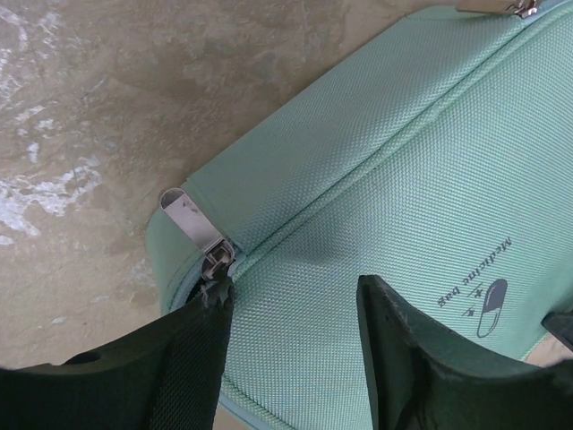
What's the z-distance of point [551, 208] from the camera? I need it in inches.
8
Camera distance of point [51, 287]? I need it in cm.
21
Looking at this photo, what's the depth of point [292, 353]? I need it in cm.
17
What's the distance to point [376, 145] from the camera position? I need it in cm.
15
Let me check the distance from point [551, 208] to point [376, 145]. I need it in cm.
13
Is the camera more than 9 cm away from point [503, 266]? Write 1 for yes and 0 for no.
1
